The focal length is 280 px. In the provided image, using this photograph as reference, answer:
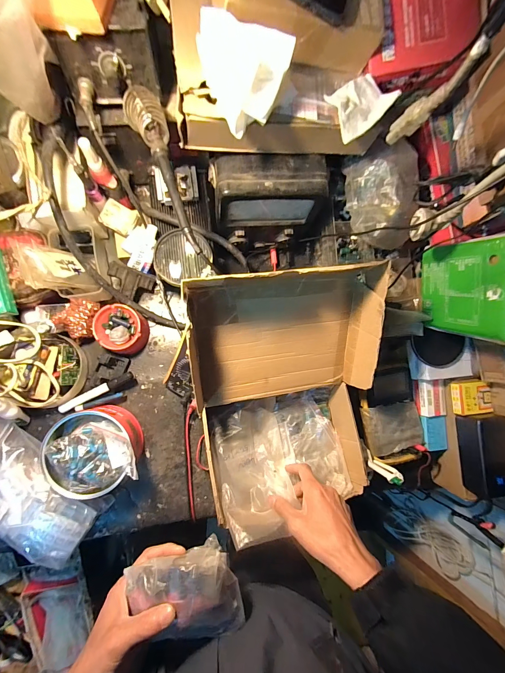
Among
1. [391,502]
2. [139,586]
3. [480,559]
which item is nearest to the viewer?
[139,586]

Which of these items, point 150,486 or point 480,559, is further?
point 480,559

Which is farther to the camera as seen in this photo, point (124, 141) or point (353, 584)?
point (124, 141)

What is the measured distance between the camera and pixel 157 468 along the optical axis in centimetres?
48.7

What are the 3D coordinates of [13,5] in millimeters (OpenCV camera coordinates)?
(-225, -307, 284)

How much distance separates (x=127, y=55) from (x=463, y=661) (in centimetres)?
75.8

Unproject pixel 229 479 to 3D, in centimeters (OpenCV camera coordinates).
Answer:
(-4.0, 24.1, 44.6)

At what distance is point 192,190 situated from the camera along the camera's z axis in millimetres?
488

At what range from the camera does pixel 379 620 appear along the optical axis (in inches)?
10.74

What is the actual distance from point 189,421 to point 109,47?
52.7cm

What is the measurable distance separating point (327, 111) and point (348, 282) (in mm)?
207

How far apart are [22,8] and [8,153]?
9.36 inches

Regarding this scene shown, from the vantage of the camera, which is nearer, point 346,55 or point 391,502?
point 346,55

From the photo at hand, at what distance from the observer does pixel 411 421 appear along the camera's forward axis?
20.49 inches

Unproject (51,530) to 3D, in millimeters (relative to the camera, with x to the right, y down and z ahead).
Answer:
(-314, 306, 402)

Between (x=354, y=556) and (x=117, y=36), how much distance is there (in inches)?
26.45

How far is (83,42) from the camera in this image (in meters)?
0.355

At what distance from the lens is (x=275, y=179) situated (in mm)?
400

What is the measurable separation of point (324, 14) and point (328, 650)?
0.721 metres

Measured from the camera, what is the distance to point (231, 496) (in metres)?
0.433

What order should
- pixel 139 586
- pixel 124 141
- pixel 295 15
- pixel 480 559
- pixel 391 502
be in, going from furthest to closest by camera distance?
pixel 391 502 > pixel 480 559 > pixel 124 141 > pixel 295 15 > pixel 139 586

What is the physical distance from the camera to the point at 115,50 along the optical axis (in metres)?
0.365

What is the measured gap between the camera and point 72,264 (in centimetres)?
46.5
